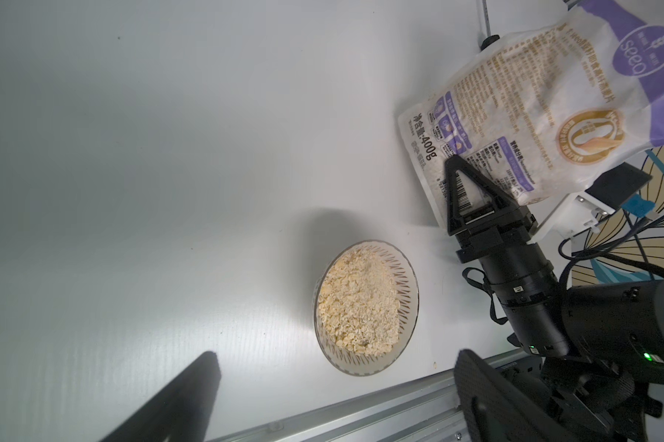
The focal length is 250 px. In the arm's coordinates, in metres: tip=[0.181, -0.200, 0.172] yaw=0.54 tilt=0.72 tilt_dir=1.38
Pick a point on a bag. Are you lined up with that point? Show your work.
Bag: at (571, 95)
Spot straight below the gripper: (250, 285)
Offset right in the image: about 0.222 m
Offset up in the image: about 0.150 m
Image right, in the arm's axes = (cos(yaw), sin(yaw)) = (cos(0.54), sin(0.54)) = (0.858, 0.514)
Image up, in the arm's axes = (-sin(yaw), cos(yaw)) = (-0.514, 0.858)
Move = offset right * image right + offset up * image up = 0.222 * (0.858, 0.514) + 0.150 * (-0.514, 0.858) = (0.113, 0.243) m
Goal = tip + move = (0.181, -0.200) + (0.113, 0.243) = (0.294, 0.043) m
Distance to move = sqrt(0.113^2 + 0.243^2) = 0.268 m
Lined up (within 0.02 m)? 0.268 >= 0.02, so no
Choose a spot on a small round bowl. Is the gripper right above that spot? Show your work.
Small round bowl: at (357, 364)
Spot straight below the gripper: (250, 285)
Offset right in the image: about 0.084 m
Offset up in the image: about -0.068 m
Image right, in the arm's axes = (cos(yaw), sin(yaw)) = (cos(0.54), sin(0.54)) = (0.858, 0.514)
Image up, in the arm's axes = (-sin(yaw), cos(yaw)) = (-0.514, 0.858)
Move = offset right * image right + offset up * image up = 0.084 * (0.858, 0.514) + (-0.068) * (-0.514, 0.858) = (0.107, -0.015) m
Goal = tip + move = (0.181, -0.200) + (0.107, -0.015) = (0.288, -0.215) m
Distance to move = sqrt(0.107^2 + (-0.015)^2) = 0.108 m
Lined up (within 0.02 m)? 0.108 >= 0.02, so no
